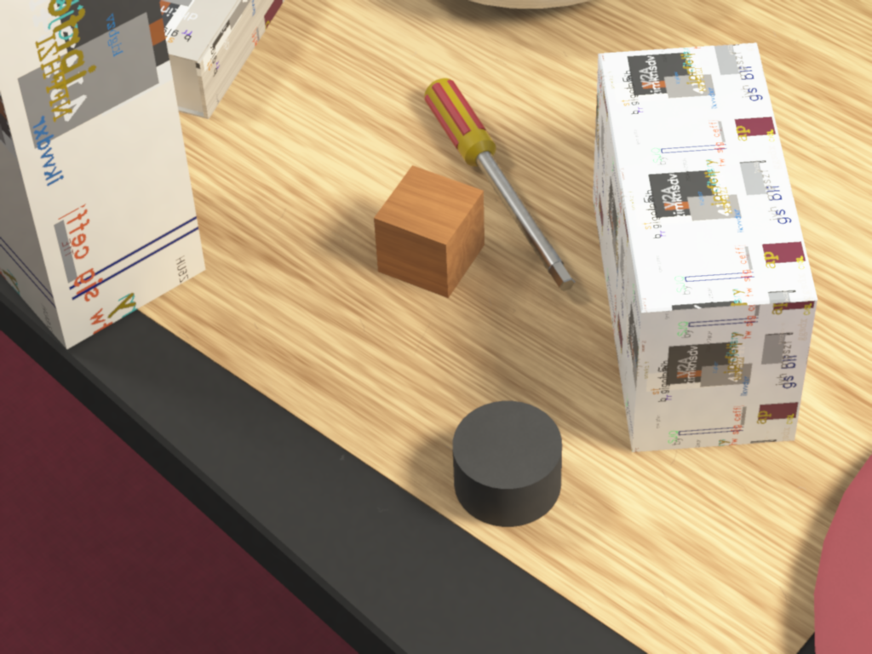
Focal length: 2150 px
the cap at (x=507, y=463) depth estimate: 0.759m
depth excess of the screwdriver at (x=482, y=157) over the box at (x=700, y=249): 0.130m
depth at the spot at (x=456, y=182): 0.837m
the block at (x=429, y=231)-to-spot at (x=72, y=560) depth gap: 1.070m
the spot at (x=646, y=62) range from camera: 0.806m
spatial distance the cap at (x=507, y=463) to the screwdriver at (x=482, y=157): 0.165m
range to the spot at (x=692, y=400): 0.768m
